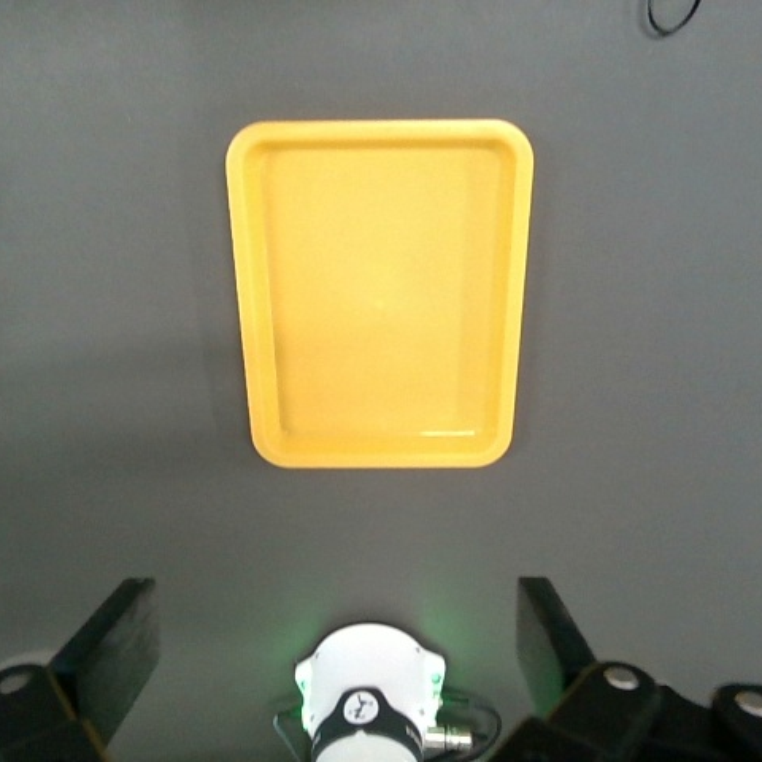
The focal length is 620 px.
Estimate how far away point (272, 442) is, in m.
0.640
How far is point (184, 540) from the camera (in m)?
0.714
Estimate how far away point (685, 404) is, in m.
0.639
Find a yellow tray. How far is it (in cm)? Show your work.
Location: (381, 230)
Opposite edges: (380, 121), (380, 465)
Apparent span = 465 - 121 = 344 px
Actual span ~ 33.3 cm
Distance = focal length * actual span / apparent span = 620 * 33.3 / 344 = 60.0 cm
